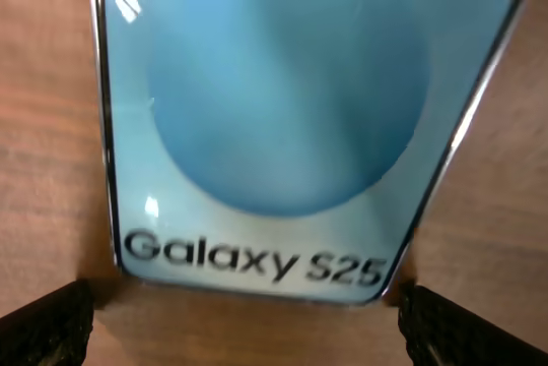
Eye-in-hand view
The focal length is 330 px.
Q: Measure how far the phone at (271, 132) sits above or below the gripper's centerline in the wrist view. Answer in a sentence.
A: From the hand camera's perspective, the phone at (271, 132) is offset from the gripper centerline by 5.1 cm up.
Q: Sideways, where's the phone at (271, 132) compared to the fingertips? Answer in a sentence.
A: Relative to the jaws, the side-to-side position of the phone at (271, 132) is 0.5 cm to the right.
